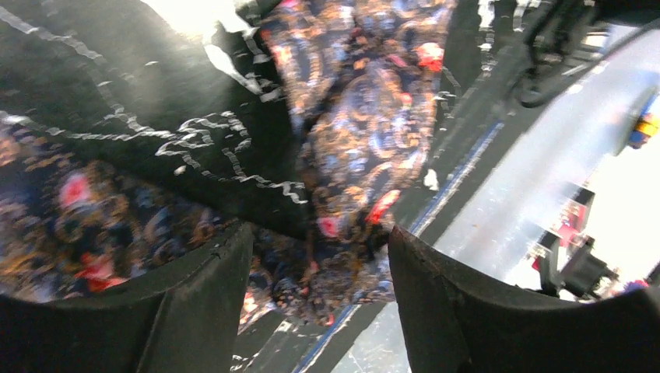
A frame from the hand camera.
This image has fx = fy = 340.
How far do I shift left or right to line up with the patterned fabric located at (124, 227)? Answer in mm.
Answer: left by 67 mm
